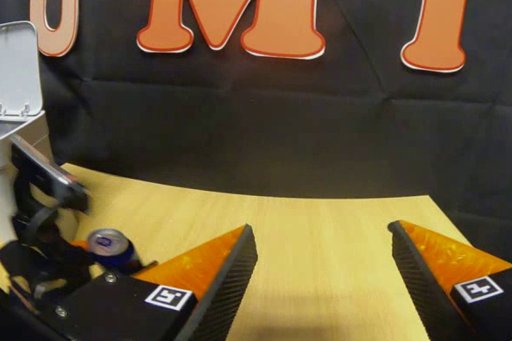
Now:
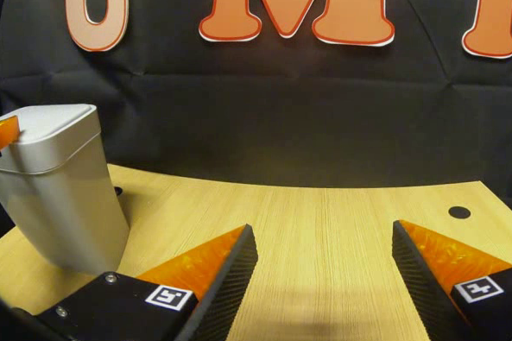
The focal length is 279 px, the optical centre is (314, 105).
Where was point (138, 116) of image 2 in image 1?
[89, 119]
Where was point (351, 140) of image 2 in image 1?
[283, 151]
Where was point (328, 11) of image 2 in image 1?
[257, 23]
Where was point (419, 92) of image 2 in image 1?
[352, 105]
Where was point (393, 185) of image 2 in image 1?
[330, 195]
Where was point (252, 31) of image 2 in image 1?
[184, 43]
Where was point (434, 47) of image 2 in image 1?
[370, 60]
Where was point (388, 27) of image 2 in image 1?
[318, 39]
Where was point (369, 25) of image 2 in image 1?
[298, 38]
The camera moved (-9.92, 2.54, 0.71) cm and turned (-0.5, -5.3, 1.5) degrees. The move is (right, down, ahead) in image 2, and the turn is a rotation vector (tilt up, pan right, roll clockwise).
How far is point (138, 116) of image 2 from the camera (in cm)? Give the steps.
In image 1: (89, 119)
Lens distortion: too large to triangulate
Depth: about 62.1 cm
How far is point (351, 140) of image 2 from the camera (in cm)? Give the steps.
In image 1: (283, 151)
Lens distortion: too large to triangulate
Depth: about 65.8 cm
